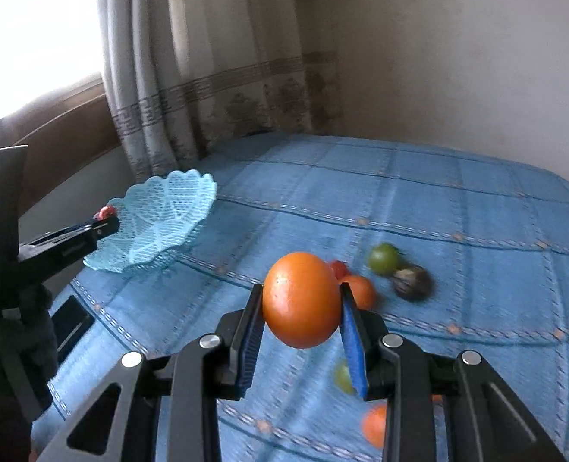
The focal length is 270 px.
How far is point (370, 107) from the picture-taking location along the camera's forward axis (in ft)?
3.387

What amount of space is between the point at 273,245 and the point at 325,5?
1092 millimetres

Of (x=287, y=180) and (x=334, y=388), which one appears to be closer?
(x=334, y=388)

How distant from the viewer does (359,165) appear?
43.7cm

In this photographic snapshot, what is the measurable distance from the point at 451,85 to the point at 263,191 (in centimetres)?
94.5

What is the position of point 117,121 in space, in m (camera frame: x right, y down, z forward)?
(-0.300, -0.190, 0.373)

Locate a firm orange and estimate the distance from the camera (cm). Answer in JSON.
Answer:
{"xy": [302, 299], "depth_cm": 10.1}

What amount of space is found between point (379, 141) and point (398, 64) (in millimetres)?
634

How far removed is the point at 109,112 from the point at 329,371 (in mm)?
552

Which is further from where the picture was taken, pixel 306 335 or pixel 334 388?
pixel 334 388

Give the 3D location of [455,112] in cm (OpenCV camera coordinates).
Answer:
(69.8, -48.6, 84.7)

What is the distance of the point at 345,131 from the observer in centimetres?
116.5

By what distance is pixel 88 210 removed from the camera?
41.4 centimetres

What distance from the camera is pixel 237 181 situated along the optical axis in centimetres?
44.8

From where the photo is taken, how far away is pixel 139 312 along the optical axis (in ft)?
0.864

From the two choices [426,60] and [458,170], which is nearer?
[458,170]

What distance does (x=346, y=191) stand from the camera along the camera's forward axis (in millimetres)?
383

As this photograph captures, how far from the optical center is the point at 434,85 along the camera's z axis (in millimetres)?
832
